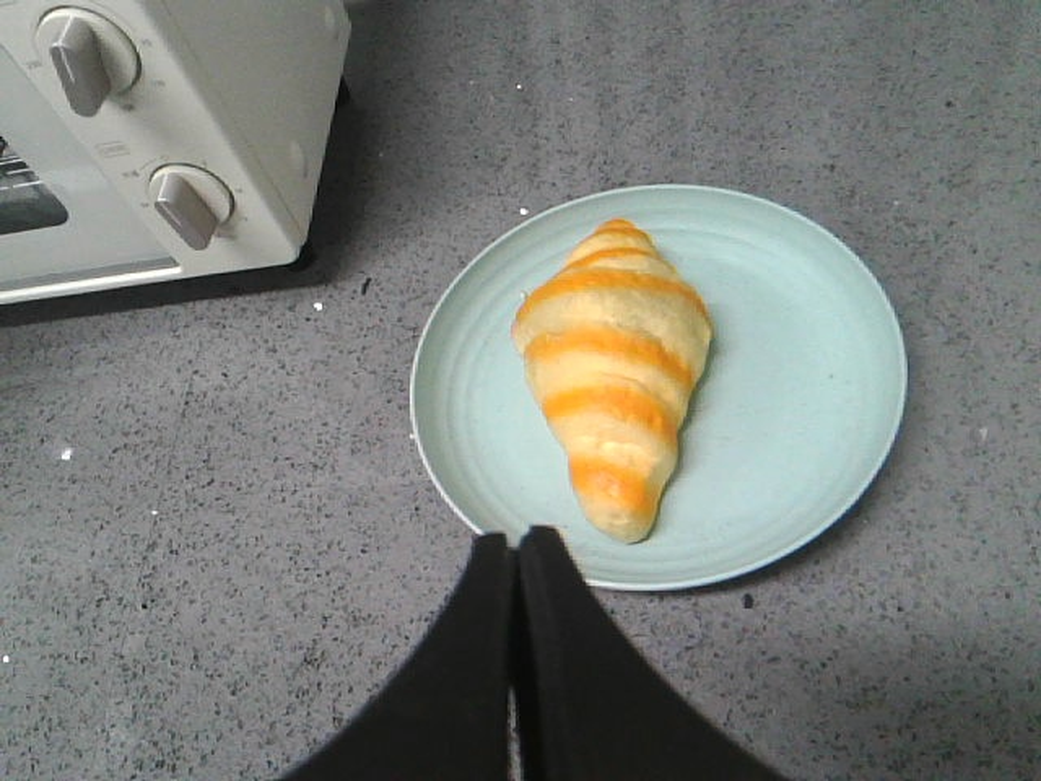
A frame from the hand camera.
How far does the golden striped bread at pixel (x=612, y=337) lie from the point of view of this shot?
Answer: around 31.4 centimeters
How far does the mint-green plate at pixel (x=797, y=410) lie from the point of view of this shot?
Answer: around 32.8 centimeters
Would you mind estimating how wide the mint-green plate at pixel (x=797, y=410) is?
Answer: around 19.7 centimeters
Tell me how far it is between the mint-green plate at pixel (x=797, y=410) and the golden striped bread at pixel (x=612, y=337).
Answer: around 8.4 centimeters
